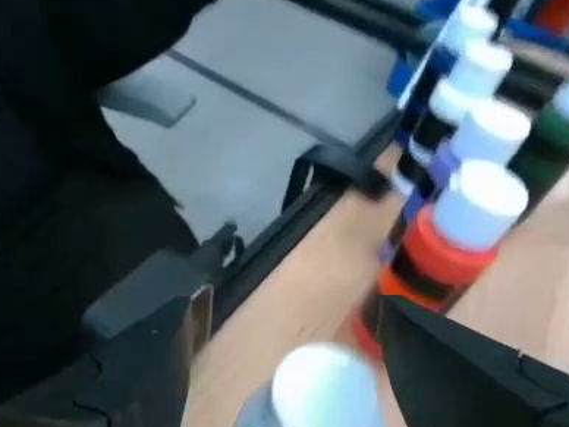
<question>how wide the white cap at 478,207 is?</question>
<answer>My estimate is 2.5cm.</answer>
